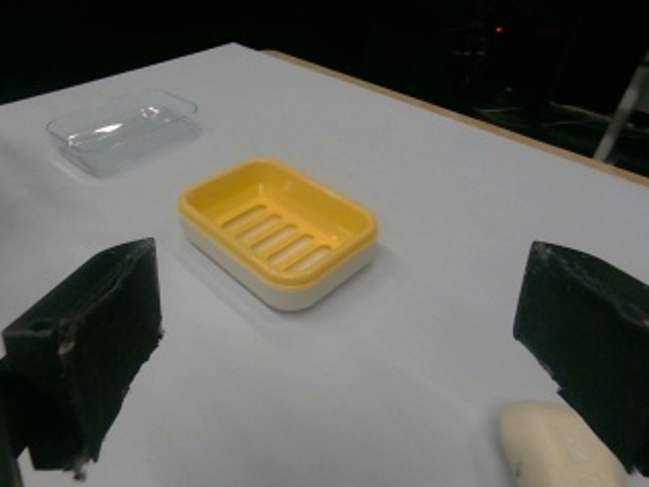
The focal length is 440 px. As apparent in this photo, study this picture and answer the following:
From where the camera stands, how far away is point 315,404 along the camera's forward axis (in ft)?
0.778

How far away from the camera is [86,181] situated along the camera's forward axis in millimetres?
385

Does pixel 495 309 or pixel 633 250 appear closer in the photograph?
pixel 495 309

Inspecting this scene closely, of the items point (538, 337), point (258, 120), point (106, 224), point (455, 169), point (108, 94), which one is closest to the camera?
point (538, 337)

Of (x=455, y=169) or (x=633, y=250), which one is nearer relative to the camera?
(x=633, y=250)

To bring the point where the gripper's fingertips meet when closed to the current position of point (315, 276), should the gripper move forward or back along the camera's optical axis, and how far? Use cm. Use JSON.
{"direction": "forward", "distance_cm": 14.9}

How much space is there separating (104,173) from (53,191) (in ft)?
0.153

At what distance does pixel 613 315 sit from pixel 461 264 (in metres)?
0.263

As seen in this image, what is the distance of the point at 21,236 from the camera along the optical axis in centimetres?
32.5

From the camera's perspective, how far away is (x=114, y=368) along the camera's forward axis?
70 mm

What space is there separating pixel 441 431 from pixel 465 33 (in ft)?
5.151

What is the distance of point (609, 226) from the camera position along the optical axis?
1.217ft

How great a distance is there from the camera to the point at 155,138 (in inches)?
17.73

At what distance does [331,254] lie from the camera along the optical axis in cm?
27.3

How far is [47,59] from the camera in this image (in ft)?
2.636

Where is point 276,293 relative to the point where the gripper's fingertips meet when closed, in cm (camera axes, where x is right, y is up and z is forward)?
(-2.9, -2.3, 14.9)

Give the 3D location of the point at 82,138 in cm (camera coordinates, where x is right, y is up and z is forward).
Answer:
(-25.5, 11.0, 44.4)

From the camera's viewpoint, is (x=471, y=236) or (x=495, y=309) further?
(x=471, y=236)

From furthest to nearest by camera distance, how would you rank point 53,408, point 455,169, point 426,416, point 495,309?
point 455,169, point 495,309, point 426,416, point 53,408

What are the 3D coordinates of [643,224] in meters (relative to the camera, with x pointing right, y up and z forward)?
(0.259, 0.016, 0.376)

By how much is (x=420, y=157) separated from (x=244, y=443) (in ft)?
1.057

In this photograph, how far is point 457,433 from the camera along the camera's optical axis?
230 mm

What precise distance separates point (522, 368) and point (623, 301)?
21.5cm

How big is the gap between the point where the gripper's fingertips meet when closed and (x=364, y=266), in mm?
209

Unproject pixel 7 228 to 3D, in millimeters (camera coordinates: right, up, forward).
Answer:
(-252, 12, 331)

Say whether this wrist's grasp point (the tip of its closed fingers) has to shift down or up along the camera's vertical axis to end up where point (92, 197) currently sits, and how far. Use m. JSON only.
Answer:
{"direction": "up", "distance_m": 0.046}

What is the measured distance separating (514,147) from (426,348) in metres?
0.290
